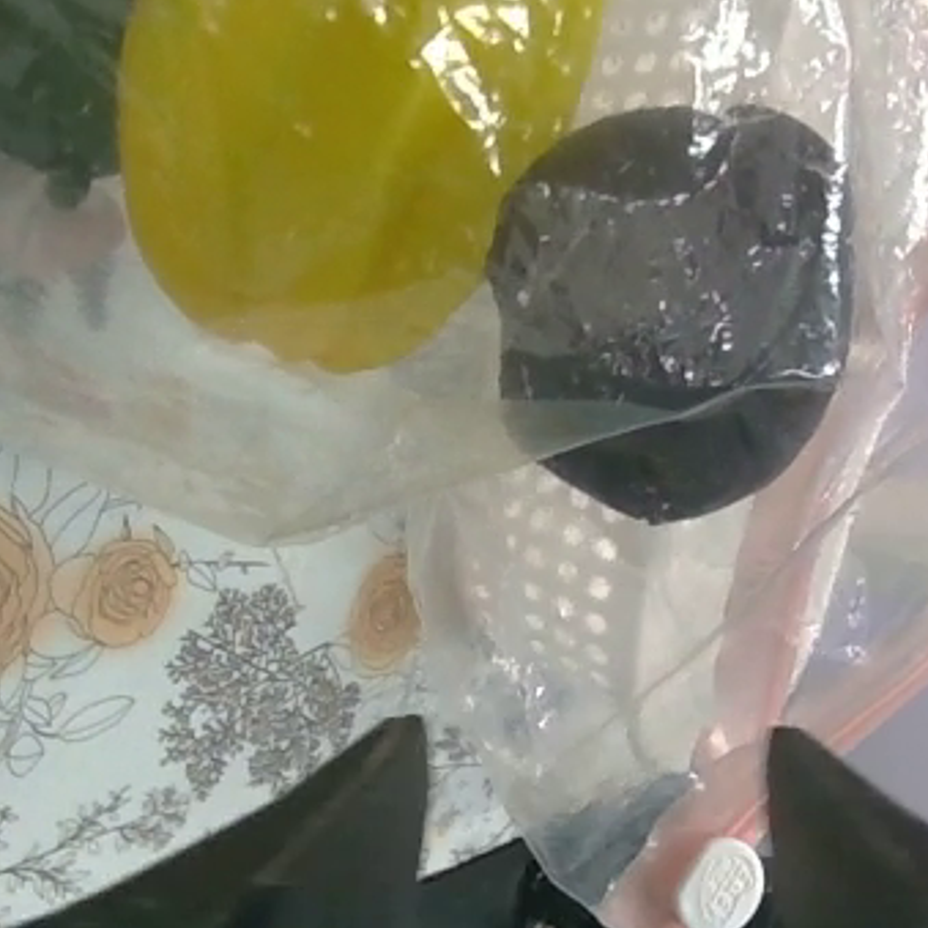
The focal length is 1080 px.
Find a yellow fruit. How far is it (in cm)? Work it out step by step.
Location: (335, 113)
Opposite edges: (121, 161), (532, 161)
Size in the image = 532 - 121 = 411 px
True size ≈ 4.7 cm
Depth = focal length * true size / size in the image = 1080 * 4.7 / 411 = 12.4 cm
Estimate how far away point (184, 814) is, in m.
0.284
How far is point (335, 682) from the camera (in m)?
0.328
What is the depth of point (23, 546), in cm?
21.9
